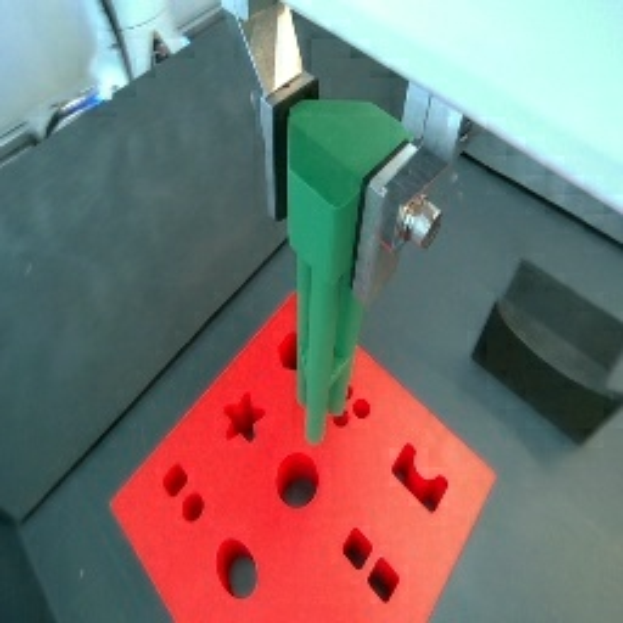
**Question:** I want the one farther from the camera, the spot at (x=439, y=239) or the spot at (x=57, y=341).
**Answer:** The spot at (x=439, y=239).

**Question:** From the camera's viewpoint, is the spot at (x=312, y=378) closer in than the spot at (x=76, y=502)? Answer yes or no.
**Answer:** Yes.

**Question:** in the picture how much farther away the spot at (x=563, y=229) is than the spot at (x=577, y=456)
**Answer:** 13.2 cm.

